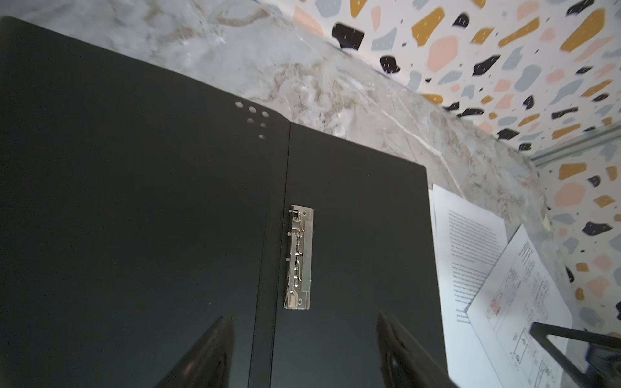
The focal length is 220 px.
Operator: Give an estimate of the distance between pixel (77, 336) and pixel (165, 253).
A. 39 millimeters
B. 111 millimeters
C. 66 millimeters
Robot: C.
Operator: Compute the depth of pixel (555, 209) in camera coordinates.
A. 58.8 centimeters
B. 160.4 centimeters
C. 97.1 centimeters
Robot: A.
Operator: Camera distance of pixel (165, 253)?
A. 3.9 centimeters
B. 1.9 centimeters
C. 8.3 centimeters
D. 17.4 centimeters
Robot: D.
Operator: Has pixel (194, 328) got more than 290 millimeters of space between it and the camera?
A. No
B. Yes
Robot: A.
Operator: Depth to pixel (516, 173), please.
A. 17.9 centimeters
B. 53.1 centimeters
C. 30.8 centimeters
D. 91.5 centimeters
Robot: B.
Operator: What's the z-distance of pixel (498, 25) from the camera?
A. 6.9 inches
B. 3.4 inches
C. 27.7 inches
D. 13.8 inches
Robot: D.
